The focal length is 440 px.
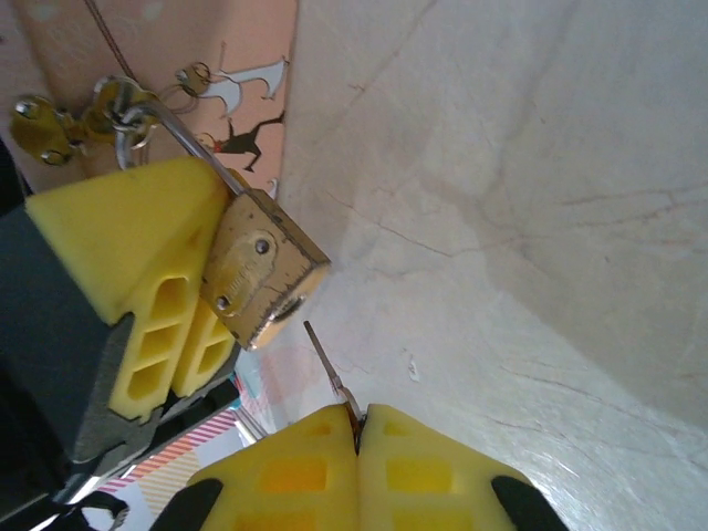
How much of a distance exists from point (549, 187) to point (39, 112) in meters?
0.138

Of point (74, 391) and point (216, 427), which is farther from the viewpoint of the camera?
point (216, 427)

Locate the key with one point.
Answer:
[329,363]

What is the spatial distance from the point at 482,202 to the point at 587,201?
0.024 meters

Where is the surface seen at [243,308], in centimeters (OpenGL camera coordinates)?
(-2.3, -0.9, -9.5)

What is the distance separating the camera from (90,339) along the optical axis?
0.088 meters

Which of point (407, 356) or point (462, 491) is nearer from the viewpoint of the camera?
point (462, 491)

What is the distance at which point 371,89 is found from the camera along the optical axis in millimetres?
115

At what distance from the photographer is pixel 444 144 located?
0.100m

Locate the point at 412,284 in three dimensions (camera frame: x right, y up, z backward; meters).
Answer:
(0.019, -0.005, -0.132)

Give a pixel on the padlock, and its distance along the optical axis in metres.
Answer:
(267, 271), 0.093 metres

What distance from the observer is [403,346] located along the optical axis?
0.493ft

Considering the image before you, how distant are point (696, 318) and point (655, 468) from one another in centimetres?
3.5

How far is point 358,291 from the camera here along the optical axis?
164 millimetres

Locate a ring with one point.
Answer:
(123, 111)

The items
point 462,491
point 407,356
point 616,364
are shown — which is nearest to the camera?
point 462,491

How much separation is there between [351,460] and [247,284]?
0.044m

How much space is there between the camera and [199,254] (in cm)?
9.9

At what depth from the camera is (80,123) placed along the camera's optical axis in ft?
0.432

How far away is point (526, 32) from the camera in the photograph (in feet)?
0.244
